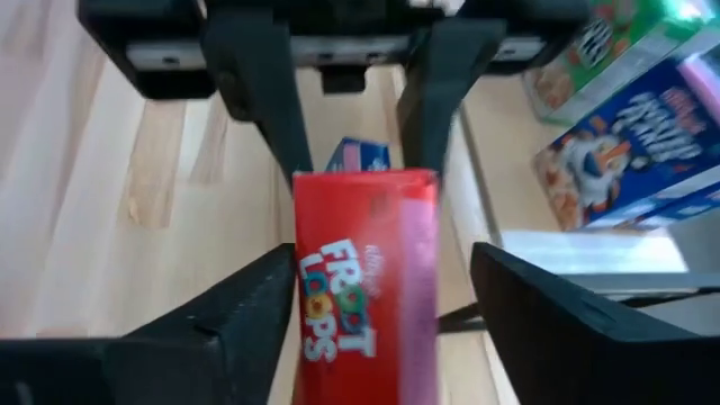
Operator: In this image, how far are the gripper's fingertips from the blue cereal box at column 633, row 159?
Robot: 223 mm
